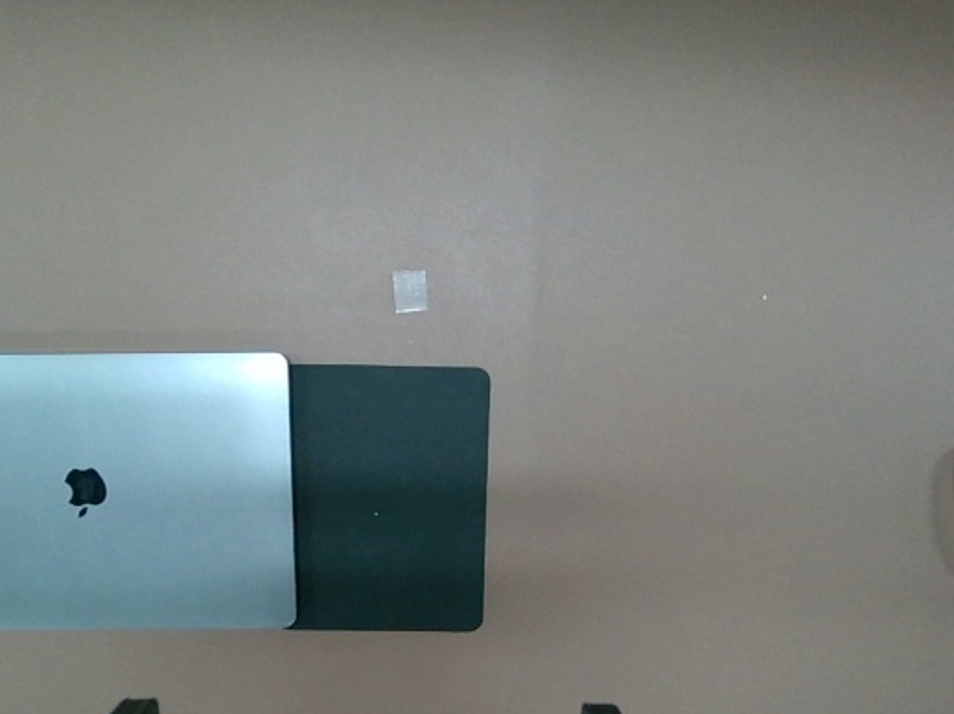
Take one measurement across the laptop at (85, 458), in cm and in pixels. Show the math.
True span ~ 20.7 cm
Endpoints: (84, 355), (87, 628)
Apparent span = sqrt((87 - 84)**2 + (628 - 355)**2) = 273 px
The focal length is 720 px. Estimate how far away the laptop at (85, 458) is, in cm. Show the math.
Distance from the camera = focal length * true span / apparent span = 720 * 20.7 / 273 = 54.6 cm
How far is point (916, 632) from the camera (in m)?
0.571
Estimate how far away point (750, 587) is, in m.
0.564
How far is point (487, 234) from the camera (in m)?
0.522
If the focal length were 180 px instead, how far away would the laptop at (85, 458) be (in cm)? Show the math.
Distance from the camera = focal length * true span / apparent span = 180 * 20.7 / 273 = 13.6 cm
